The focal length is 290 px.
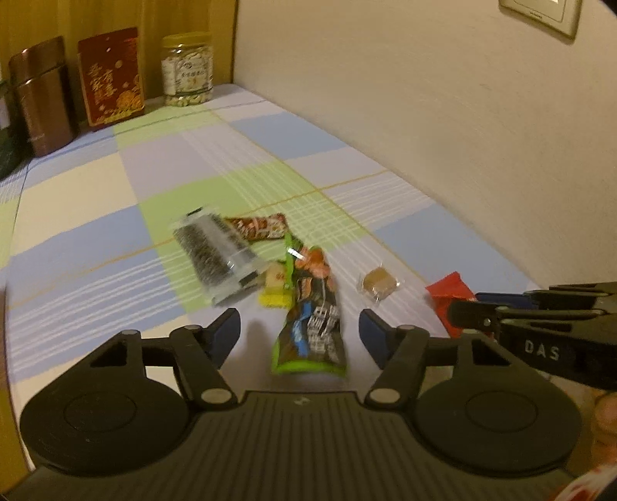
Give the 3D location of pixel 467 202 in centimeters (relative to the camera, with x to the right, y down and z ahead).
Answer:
(19.3, -4.8, 29.3)

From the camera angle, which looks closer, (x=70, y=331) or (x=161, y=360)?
(x=161, y=360)

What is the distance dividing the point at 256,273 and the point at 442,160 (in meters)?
0.25

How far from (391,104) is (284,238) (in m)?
0.23

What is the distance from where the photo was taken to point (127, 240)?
225mm

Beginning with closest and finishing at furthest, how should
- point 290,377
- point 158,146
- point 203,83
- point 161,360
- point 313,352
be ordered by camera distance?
1. point 161,360
2. point 313,352
3. point 290,377
4. point 158,146
5. point 203,83

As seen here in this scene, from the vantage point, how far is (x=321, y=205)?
288 millimetres

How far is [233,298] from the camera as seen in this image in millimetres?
200

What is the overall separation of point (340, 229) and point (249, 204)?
9.0cm

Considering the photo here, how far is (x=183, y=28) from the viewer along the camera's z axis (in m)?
0.42

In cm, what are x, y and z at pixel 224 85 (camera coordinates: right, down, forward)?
(-17.0, -35.5, 56.1)

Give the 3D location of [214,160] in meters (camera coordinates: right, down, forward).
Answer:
(-0.104, -0.103, 0.331)

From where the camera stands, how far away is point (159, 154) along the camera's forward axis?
1.095 ft

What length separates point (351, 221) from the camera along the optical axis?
277mm

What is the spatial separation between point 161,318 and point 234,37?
61.3 cm

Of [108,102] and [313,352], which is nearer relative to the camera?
[313,352]

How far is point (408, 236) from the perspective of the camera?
27.1 centimetres

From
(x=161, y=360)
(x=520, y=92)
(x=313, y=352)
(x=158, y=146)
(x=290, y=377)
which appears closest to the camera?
(x=161, y=360)

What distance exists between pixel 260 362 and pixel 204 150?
0.927 feet

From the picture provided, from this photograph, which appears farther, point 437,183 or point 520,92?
point 437,183

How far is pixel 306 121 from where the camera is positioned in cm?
44.5

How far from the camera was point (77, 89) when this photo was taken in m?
0.33

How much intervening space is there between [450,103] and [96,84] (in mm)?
512
